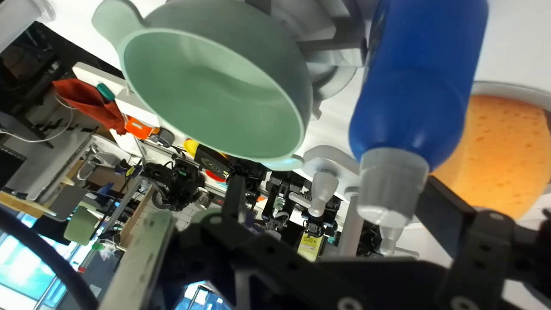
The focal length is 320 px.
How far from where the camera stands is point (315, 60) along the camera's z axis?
202mm

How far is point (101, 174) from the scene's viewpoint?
2.117 meters

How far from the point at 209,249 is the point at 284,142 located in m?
0.117

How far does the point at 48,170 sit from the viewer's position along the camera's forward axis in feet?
5.343

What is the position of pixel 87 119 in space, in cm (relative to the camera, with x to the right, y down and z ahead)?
(-107.7, -20.5, 181.4)

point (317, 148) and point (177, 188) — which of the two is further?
point (177, 188)

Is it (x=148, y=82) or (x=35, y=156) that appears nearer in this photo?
(x=148, y=82)

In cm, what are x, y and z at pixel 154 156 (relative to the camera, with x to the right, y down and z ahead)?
(-51.8, 0.6, 136.2)

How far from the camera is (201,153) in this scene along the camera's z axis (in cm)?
105.8

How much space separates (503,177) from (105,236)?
1371 mm

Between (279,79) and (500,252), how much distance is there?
4.30 inches

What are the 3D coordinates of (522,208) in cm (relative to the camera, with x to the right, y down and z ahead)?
(16.9, 3.6, 21.5)

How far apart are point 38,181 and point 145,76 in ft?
5.853

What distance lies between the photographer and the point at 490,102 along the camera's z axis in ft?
0.668

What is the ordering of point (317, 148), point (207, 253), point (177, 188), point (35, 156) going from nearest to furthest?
point (207, 253) < point (317, 148) < point (177, 188) < point (35, 156)

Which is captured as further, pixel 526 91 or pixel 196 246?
pixel 526 91

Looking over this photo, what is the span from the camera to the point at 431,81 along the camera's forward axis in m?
0.116

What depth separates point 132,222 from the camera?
1.659 meters

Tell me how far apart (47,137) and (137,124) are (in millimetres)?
950

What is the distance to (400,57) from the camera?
0.123 meters

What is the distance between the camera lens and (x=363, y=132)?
0.126 meters

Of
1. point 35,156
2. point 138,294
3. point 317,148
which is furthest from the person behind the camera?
point 35,156

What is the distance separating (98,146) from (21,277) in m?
3.160
